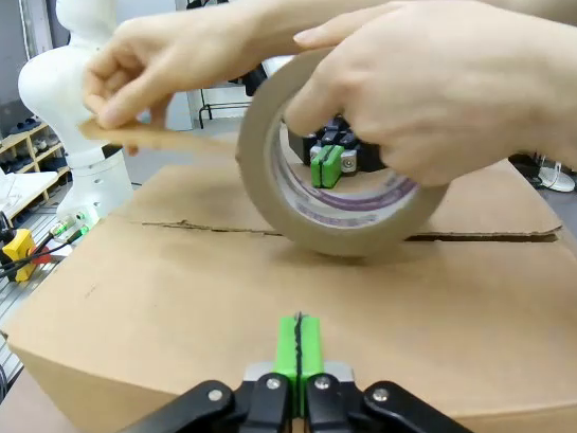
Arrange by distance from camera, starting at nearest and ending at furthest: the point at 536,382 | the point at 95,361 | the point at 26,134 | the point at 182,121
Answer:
the point at 536,382, the point at 95,361, the point at 26,134, the point at 182,121

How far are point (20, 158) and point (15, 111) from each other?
1.585 ft

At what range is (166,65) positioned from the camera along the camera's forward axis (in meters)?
0.23

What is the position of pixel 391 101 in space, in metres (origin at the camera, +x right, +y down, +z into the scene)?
(0.043, -0.048, 0.149)

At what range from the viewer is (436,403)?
5.25 inches

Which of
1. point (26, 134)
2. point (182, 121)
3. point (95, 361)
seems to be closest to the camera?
point (95, 361)

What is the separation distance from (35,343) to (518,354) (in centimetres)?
25.1

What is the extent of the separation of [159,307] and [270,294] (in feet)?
0.20

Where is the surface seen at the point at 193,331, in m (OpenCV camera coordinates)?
(-0.047, 0.057, 0.178)

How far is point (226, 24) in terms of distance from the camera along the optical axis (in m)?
0.22

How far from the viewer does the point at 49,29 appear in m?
3.59

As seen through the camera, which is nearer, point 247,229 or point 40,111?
point 247,229

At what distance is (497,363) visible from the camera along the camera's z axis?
146 mm

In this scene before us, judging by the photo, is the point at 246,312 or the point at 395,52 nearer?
the point at 395,52

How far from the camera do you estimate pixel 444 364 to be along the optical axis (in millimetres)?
151

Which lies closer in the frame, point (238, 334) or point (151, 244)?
point (238, 334)

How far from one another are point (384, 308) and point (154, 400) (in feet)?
0.40

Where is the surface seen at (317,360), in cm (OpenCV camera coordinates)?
(1.0, 4.8, 12.0)

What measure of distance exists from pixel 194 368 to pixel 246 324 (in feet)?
0.11

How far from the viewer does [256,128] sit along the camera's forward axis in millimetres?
202

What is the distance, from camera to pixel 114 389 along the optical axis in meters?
0.16

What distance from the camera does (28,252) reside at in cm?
61.3

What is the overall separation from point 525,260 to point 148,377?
227 mm
